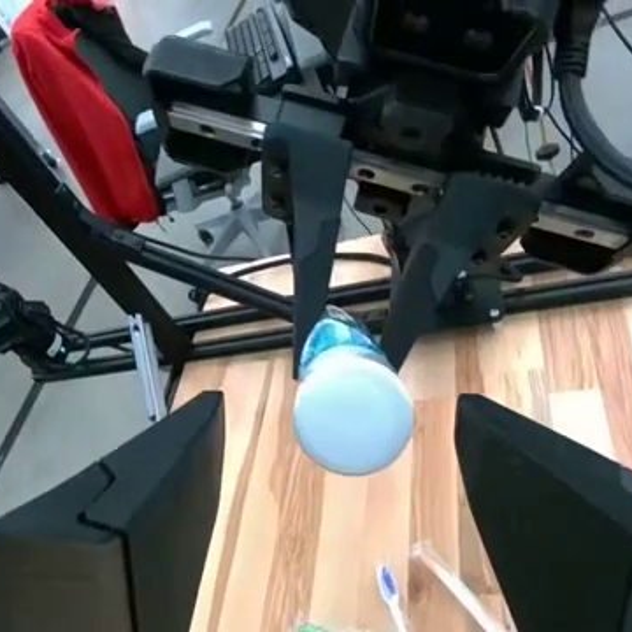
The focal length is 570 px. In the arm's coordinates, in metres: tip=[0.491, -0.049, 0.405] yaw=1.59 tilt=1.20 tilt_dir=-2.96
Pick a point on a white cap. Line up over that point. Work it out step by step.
White cap: pixel (353, 411)
Spot straight below the gripper: (341, 416)
Error right in the picture ≈ 0.004 m
Error up in the picture ≈ -0.004 m
Picture right, in the arm's axes = (cos(yaw), sin(yaw)) = (cos(1.59), sin(1.59)) = (-0.019, 1.000)
Picture up, in the arm's axes = (-sin(yaw), cos(yaw)) = (-1.000, -0.019)
Move = error right · picture right + error up · picture up = 0.004 · (-0.019, 1.000) + (-0.004) · (-1.000, -0.019) = (0.004, 0.004) m
Target = tip + move = (0.491, -0.049) + (0.004, 0.004) = (0.495, -0.045) m
Length of the move = √(0.004² + 0.004²) = 0.006 m
Lined up already (within 0.02 m)? 0.006 < 0.02, so yes
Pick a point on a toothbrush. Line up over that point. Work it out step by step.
Toothbrush: pixel (385, 578)
Spot straight below the gripper: (341, 416)
Error right in the picture ≈ -0.091 m, after correcting for the viewing angle (in raw pixels, the point is right of the landing spot)
Error up in the picture ≈ 0.136 m, after correcting for the viewing angle (in raw pixels, the point is below the landing spot)
Picture right, in the arm's axes = (cos(yaw), sin(yaw)) = (cos(1.59), sin(1.59)) = (-0.019, 1.000)
Picture up, in the arm's axes = (-sin(yaw), cos(yaw)) = (-1.000, -0.019)
Move = error right · picture right + error up · picture up = -0.091 · (-0.019, 1.000) + 0.136 · (-1.000, -0.019) = (-0.134, -0.094) m
Target = tip + move = (0.491, -0.049) + (-0.134, -0.094) = (0.357, -0.143) m
Length of the move = √((-0.134)² + (-0.094)²) = 0.164 m
Lined up already (within 0.02 m)? 0.164 ≥ 0.02, so no
